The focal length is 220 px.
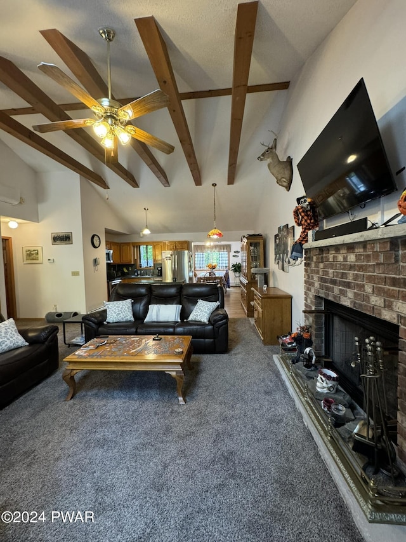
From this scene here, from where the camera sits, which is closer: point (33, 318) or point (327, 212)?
point (327, 212)

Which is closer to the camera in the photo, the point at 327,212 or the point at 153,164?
the point at 327,212

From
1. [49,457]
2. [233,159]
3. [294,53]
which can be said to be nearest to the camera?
[49,457]

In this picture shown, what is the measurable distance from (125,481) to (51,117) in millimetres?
4215

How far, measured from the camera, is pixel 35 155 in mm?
4723

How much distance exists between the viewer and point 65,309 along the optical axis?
542 centimetres

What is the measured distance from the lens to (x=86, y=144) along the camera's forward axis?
404 centimetres

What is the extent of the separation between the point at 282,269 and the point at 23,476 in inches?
158

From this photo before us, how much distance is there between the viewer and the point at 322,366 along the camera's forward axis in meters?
2.38

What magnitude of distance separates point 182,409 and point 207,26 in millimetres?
3534

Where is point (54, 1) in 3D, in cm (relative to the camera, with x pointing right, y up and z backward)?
(-115, 208, -173)

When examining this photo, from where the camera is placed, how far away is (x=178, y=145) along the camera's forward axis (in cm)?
448

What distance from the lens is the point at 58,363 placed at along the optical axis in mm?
3008

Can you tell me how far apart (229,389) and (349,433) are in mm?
1177

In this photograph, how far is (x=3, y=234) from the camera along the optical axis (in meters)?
5.34

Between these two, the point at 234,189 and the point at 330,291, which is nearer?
the point at 330,291

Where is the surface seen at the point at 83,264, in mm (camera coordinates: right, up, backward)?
(-2885, 153, -5383)

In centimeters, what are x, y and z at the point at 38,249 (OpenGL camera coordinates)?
(-398, 52, -539)

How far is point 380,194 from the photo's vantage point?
1475mm

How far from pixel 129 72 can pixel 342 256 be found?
3.10 m

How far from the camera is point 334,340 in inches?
94.0

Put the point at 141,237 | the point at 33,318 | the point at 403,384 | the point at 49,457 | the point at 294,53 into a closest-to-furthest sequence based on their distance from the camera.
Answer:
1. the point at 403,384
2. the point at 49,457
3. the point at 294,53
4. the point at 33,318
5. the point at 141,237

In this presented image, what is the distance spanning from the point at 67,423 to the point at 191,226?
635 cm
